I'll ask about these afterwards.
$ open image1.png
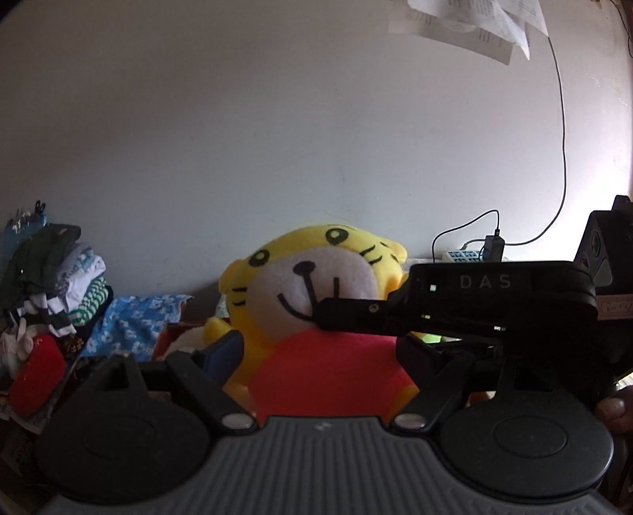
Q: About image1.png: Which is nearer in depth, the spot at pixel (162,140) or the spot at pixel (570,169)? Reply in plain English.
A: The spot at pixel (162,140), it seems.
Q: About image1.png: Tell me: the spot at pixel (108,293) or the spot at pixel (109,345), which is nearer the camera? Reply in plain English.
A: Going with the spot at pixel (109,345).
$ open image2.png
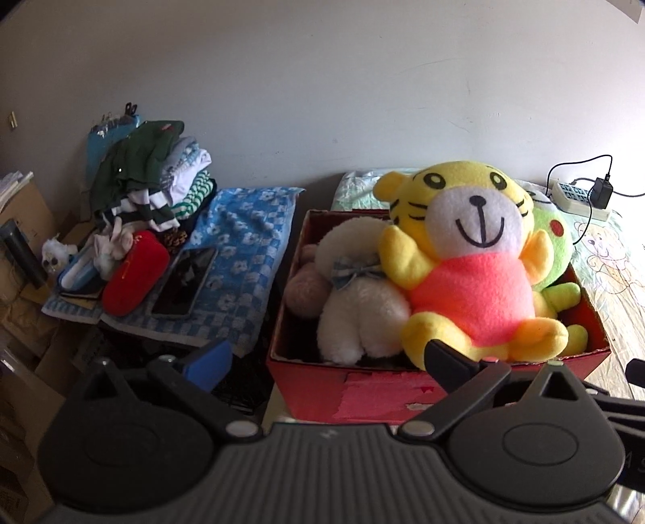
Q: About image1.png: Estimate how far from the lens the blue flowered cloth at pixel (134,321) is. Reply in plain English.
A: I'd estimate 52.0 centimetres.
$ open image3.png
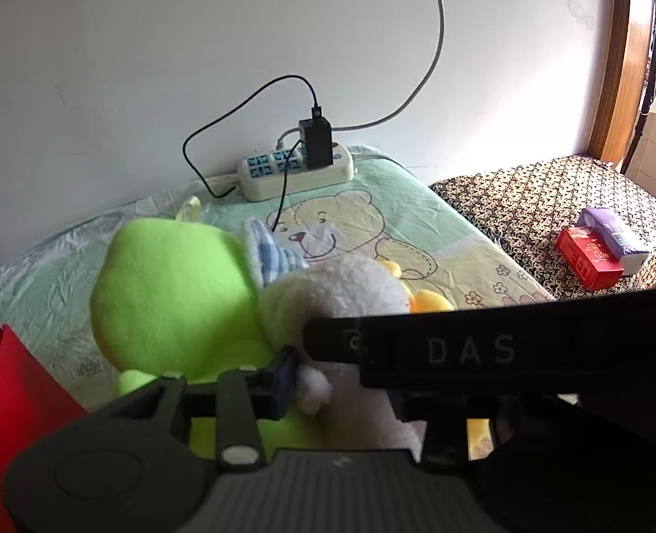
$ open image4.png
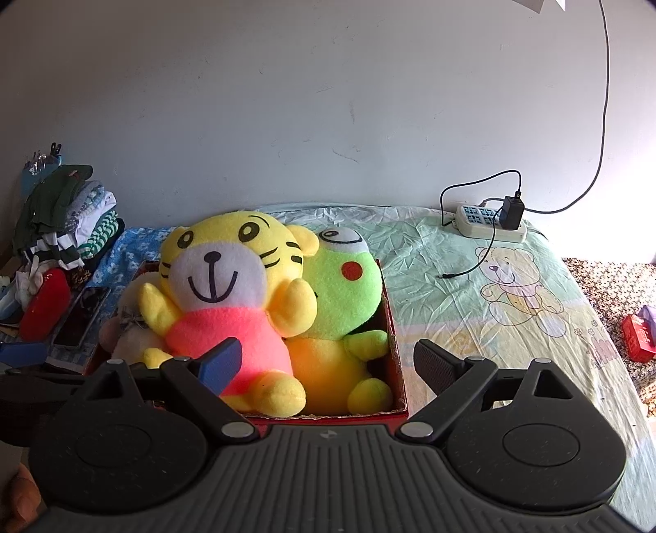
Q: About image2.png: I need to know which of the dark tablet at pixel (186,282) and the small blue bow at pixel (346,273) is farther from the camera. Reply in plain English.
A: The dark tablet is the more distant one.
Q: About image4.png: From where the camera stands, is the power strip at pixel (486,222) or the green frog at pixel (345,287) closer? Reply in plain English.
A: Looks like the green frog.
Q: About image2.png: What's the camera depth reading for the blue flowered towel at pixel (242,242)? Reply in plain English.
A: Roughly 54.0 centimetres.
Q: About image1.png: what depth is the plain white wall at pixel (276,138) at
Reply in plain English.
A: Depth: 58.6 centimetres.
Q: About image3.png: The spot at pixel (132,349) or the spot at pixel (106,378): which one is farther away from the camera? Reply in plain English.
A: I'd go with the spot at pixel (106,378).
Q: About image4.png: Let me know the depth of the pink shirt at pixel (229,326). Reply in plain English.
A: About 20.6 centimetres.
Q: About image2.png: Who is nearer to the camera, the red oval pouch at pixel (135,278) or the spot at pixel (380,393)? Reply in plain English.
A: Should be the spot at pixel (380,393).
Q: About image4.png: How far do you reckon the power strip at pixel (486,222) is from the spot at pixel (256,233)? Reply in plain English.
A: roughly 56.4 centimetres
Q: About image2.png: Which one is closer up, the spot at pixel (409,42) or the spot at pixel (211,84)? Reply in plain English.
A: The spot at pixel (409,42) is closest.
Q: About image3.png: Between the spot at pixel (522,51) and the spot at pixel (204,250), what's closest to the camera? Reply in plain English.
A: I'd say the spot at pixel (204,250).
